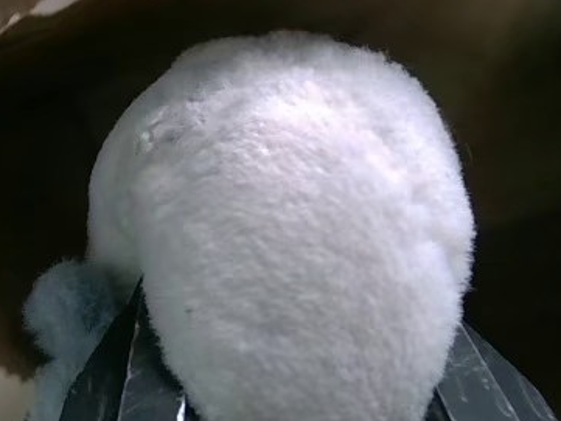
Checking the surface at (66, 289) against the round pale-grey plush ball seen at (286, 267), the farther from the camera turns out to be the surface at (66, 289).
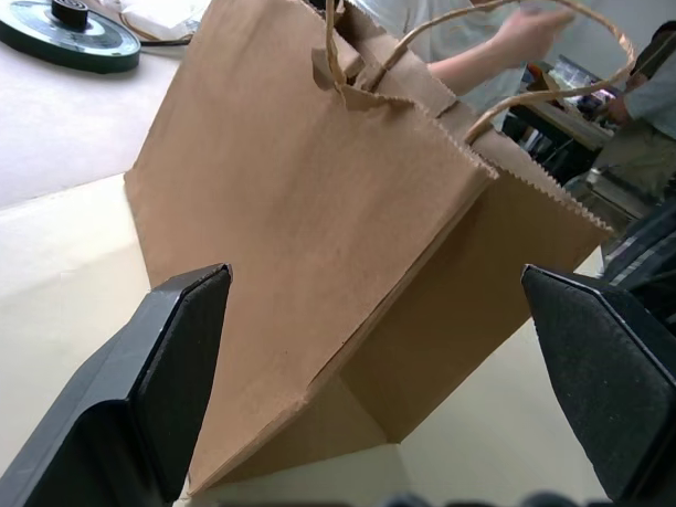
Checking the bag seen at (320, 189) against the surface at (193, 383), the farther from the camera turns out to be the bag seen at (320, 189).
